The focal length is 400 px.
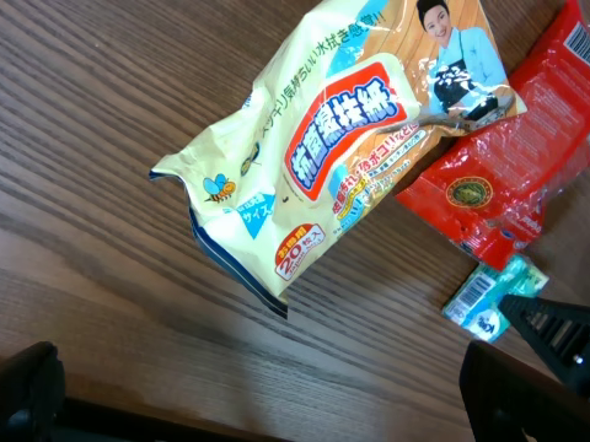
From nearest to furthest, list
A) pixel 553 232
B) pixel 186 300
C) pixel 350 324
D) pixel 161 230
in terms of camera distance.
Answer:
pixel 161 230, pixel 186 300, pixel 350 324, pixel 553 232

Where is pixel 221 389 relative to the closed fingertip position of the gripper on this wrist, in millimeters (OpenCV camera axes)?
(-51, 103, 223)

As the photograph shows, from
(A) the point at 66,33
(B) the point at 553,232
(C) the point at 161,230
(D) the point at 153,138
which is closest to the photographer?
(A) the point at 66,33

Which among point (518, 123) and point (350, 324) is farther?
point (350, 324)

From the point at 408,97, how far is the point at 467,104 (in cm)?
3.6

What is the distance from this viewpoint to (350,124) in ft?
0.777

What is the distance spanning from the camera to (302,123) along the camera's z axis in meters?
0.216

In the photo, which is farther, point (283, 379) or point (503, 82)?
point (283, 379)

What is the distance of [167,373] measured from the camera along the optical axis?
0.294 meters

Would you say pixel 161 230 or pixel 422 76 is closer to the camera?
pixel 422 76

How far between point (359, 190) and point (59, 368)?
202 millimetres

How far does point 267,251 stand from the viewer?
8.90 inches

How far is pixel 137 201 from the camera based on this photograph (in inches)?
9.32

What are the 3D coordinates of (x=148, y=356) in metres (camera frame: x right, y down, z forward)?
(-0.108, 0.099, 0.283)

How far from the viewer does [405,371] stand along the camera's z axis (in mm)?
376

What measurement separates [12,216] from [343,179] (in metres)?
0.197

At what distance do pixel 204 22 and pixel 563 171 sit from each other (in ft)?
0.819

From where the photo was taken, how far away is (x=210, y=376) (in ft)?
1.011

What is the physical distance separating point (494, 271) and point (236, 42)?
0.263 meters

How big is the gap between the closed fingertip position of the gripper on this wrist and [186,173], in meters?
0.134

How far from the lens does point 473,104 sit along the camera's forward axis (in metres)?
0.233

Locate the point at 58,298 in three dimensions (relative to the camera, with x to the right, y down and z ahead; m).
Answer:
(-0.153, 0.051, 0.245)

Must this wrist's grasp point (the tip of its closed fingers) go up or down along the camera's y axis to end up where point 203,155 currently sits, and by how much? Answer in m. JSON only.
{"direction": "up", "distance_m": 0.069}

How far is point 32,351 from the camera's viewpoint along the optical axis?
0.268ft

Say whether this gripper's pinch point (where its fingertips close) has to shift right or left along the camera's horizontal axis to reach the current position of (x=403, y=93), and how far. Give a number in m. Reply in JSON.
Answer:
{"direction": "right", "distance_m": 0.067}

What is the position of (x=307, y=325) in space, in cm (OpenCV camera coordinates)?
(1.0, 8.3, 31.8)

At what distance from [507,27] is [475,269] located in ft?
0.608
